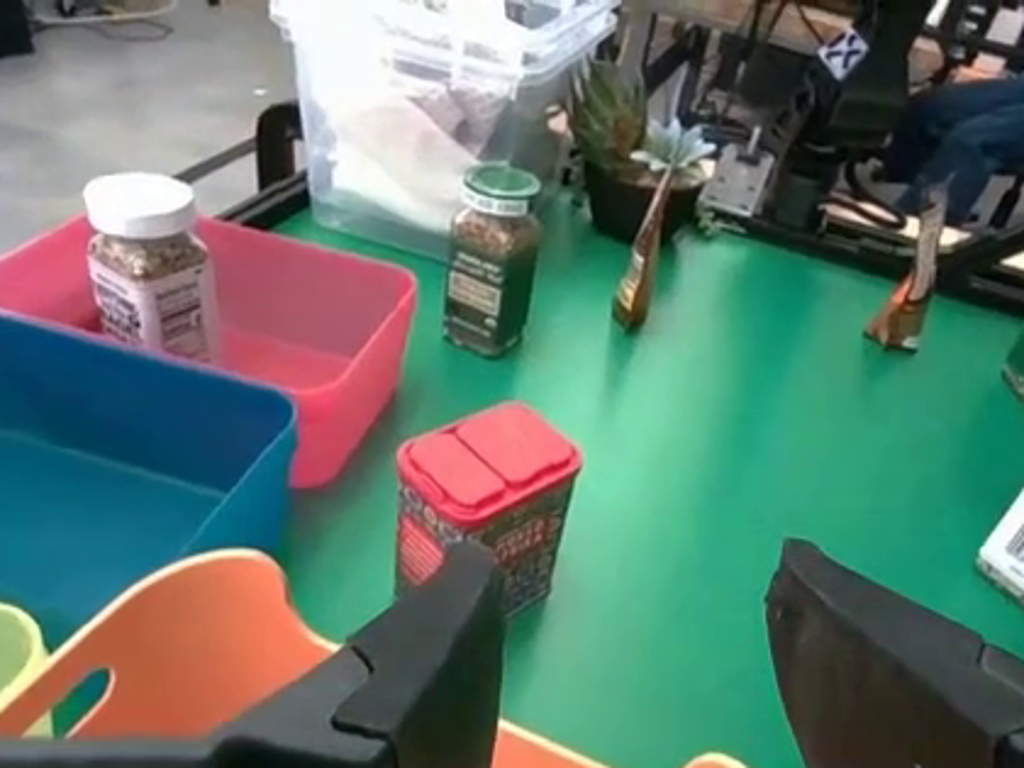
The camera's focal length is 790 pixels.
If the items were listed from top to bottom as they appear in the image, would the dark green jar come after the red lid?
No.
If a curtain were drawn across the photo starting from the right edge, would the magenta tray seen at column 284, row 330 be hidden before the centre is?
No.
